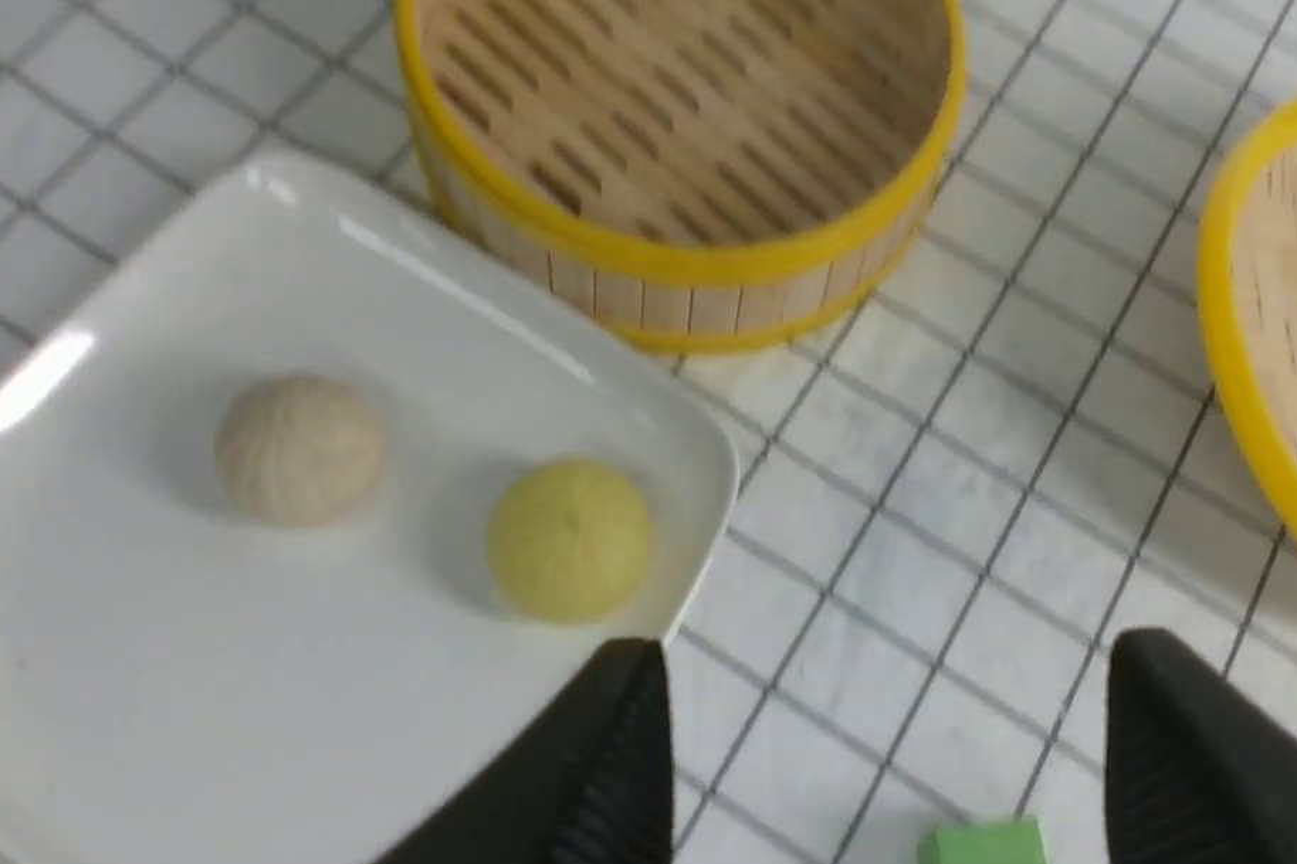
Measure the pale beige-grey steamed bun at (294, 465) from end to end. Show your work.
Physical span ~ 5.2 cm
Opposite edges: (276, 522), (324, 378)
Apparent span = sqrt((324 - 276)**2 + (522 - 378)**2) = 152 px
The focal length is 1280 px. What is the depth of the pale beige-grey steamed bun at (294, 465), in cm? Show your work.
Depth = focal length * physical span / apparent span = 1280 * 5.2 / 152 = 43.8 cm
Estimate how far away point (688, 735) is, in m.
0.454
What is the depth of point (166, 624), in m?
0.438
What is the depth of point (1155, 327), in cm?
56.5
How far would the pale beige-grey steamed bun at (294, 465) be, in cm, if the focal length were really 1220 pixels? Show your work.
Depth = focal length * physical span / apparent span = 1220 * 5.2 / 152 = 41.7 cm
